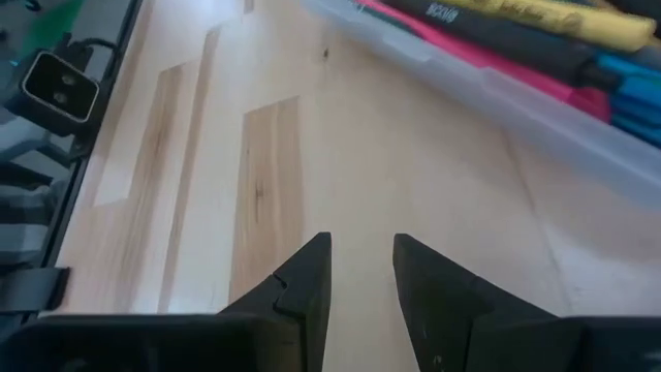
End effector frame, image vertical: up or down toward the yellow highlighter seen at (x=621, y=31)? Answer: up
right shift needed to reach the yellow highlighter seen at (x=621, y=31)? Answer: Yes.
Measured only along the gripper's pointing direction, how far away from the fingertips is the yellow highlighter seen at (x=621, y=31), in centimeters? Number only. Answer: 1.9
